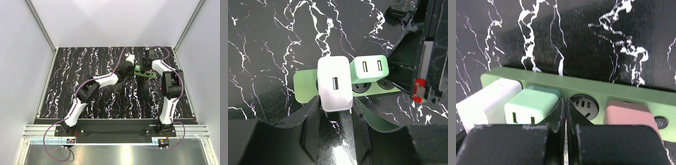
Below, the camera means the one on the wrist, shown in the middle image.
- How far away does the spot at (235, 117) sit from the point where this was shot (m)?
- around 0.187 metres
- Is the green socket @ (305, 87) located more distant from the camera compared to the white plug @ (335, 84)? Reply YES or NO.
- YES
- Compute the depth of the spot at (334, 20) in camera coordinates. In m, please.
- around 0.252 metres
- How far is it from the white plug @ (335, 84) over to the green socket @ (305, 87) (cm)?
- around 6.8 centimetres
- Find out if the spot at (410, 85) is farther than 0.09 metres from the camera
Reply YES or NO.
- YES
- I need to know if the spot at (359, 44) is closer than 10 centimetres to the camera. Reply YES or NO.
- NO
